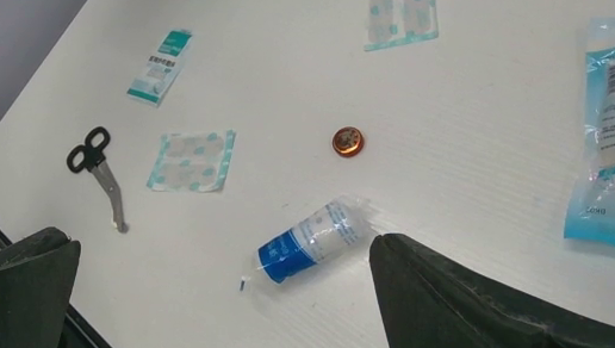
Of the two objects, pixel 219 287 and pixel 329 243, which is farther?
pixel 219 287

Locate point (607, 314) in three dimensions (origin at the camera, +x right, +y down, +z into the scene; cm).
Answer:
(18.1, 8.6, 34.2)

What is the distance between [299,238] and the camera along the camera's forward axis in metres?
0.40

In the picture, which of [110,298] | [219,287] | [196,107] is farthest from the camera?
[196,107]

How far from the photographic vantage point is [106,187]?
531 mm

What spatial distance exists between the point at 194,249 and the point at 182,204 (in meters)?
0.05

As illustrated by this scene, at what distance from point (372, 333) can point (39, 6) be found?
638mm

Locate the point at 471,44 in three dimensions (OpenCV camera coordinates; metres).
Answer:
(0.134, -0.107, 0.451)

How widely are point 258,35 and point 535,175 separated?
11.86 inches

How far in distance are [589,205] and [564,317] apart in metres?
0.30

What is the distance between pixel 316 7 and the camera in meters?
0.53

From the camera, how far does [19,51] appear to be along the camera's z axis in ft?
2.27

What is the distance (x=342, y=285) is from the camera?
0.40 metres

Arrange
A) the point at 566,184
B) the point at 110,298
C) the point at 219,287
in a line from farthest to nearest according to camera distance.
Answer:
the point at 110,298
the point at 219,287
the point at 566,184

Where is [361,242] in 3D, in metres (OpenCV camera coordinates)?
(0.040, 0.053, 0.405)

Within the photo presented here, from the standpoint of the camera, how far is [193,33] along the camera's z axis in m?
0.58

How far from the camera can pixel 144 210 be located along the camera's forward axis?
50.2cm

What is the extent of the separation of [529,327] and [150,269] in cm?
43.3

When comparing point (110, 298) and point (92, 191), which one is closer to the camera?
point (110, 298)

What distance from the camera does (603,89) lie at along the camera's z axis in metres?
0.39

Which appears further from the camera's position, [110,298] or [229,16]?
[229,16]

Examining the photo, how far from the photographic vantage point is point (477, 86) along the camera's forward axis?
1.420ft

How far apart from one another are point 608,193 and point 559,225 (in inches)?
1.39
